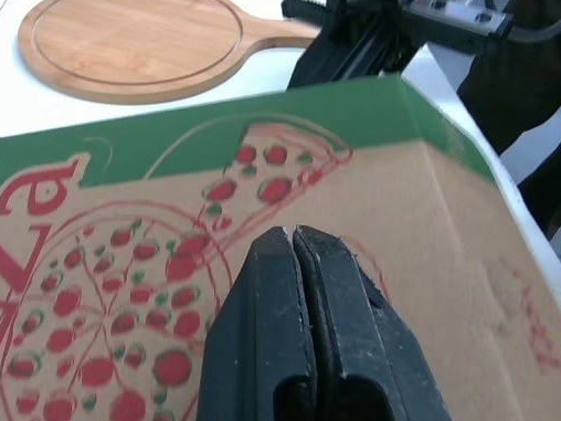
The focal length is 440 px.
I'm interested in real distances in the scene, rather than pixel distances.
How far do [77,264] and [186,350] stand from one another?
0.049 m

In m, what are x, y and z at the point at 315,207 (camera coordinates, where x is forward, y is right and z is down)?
(0.127, 0.010, -0.001)

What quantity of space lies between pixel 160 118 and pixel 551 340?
0.439 ft

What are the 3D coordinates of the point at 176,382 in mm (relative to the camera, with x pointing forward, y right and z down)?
(103, -25, 41)

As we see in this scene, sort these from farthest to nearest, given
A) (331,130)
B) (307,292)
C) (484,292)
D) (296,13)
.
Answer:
(296,13), (331,130), (484,292), (307,292)

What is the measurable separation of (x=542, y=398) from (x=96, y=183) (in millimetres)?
138

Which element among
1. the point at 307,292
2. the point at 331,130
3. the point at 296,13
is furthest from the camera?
the point at 296,13

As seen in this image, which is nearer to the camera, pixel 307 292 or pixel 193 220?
pixel 307 292

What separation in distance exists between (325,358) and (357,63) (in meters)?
0.175

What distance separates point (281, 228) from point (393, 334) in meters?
0.036

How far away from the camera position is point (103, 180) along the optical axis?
14.8cm

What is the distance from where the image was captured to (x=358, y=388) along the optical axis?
60mm

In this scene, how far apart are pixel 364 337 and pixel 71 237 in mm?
110

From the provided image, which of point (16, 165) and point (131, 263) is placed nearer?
point (131, 263)

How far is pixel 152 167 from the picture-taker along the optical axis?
0.478ft

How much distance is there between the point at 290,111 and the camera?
152mm

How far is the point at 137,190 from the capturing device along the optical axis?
14.1 centimetres

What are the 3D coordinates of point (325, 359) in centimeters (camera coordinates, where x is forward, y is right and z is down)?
(6.3, 0.6, 2.1)

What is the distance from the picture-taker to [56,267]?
0.434 ft

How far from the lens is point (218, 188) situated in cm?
13.5

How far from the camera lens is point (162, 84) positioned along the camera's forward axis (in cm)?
31.9

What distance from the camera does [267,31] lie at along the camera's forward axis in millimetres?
382

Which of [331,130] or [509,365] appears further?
[331,130]
